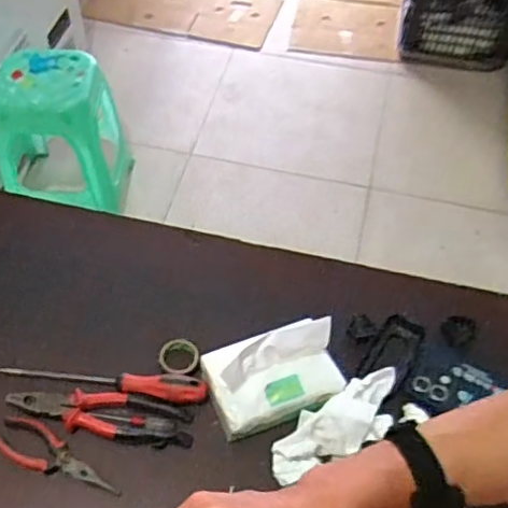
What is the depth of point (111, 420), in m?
0.678
